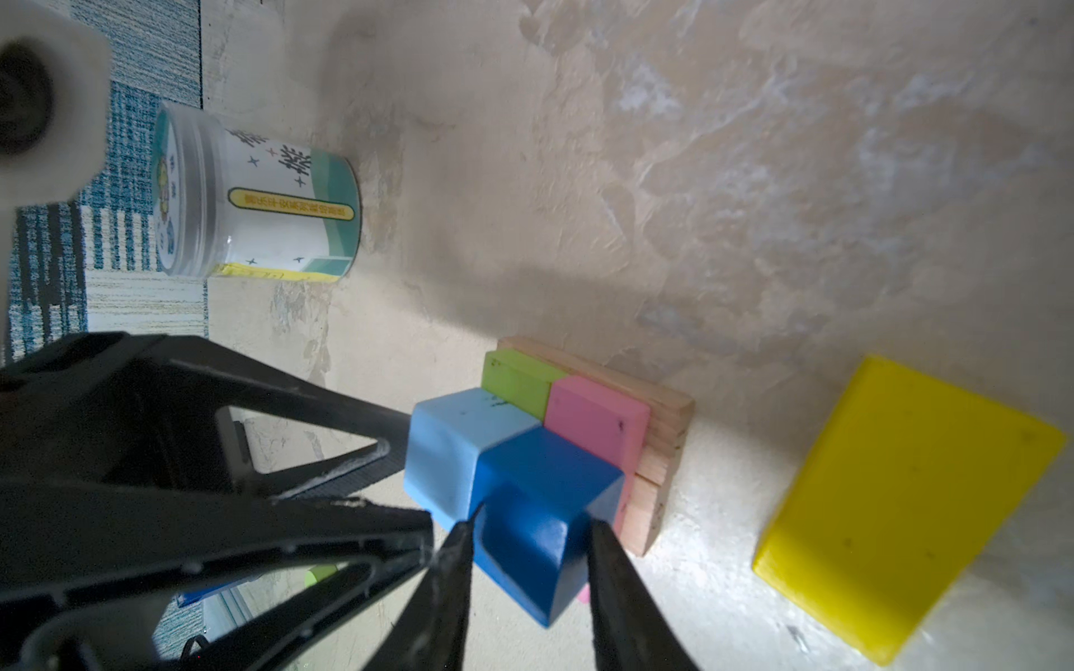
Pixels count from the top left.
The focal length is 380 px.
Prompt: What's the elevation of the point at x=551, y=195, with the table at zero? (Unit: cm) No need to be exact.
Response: 0 centimetres

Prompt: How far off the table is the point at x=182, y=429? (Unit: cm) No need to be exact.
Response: 11 centimetres

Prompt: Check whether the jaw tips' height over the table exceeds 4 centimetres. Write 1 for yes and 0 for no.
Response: 1

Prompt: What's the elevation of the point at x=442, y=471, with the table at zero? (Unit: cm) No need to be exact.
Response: 6 centimetres

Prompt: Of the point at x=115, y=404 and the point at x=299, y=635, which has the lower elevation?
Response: the point at x=299, y=635

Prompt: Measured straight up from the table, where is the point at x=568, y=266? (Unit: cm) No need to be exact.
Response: 0 centimetres

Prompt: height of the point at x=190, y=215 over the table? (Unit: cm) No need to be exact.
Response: 8 centimetres

